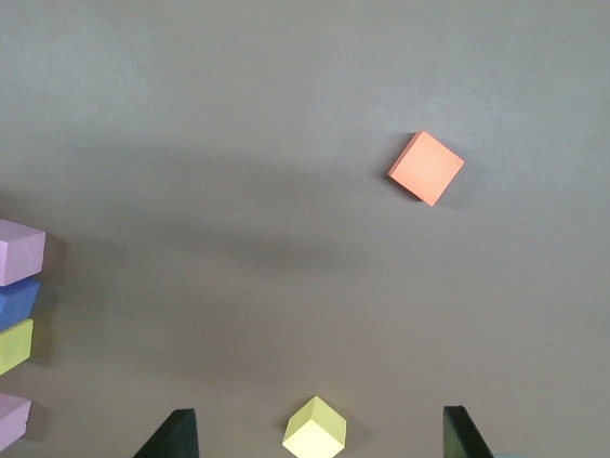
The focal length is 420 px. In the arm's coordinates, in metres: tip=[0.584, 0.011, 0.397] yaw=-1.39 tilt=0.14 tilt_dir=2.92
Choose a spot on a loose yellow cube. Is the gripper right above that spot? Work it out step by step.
Loose yellow cube: at (315, 434)
Going straight down, the gripper lands at: (354, 232)
Gap right in the picture ≈ -0.052 m
Gap up in the picture ≈ -0.267 m
Picture right, in the arm's axes = (cos(yaw), sin(yaw)) = (cos(-1.39), sin(-1.39)) = (0.180, -0.984)
Picture up, in the arm's axes = (-sin(yaw), cos(yaw)) = (0.984, 0.180)
Move = gap right * picture right + gap up * picture up = -0.052 * (0.180, -0.984) + (-0.267) * (0.984, 0.180) = (-0.272, 0.003) m
New position = tip + move = (0.584, 0.011) + (-0.272, 0.003) = (0.312, 0.014) m
Distance to move = sqrt((-0.272)^2 + 0.003^2) = 0.272 m
Lined up (within 0.02 m)? 0.272 >= 0.02, so no
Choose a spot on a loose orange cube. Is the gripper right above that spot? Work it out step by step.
Loose orange cube: at (427, 167)
Going straight down, the gripper lands at: (354, 232)
Gap right in the picture ≈ 0.085 m
Gap up in the picture ≈ 0.084 m
Picture right, in the arm's axes = (cos(yaw), sin(yaw)) = (cos(-1.39), sin(-1.39)) = (0.180, -0.984)
Picture up, in the arm's axes = (-sin(yaw), cos(yaw)) = (0.984, 0.180)
Move = gap right * picture right + gap up * picture up = 0.085 * (0.180, -0.984) + 0.084 * (0.984, 0.180) = (0.098, -0.069) m
New position = tip + move = (0.584, 0.011) + (0.098, -0.069) = (0.682, -0.058) m
Distance to move = sqrt(0.098^2 + (-0.069)^2) = 0.120 m
Lined up (within 0.02 m)? 0.120 >= 0.02, so no
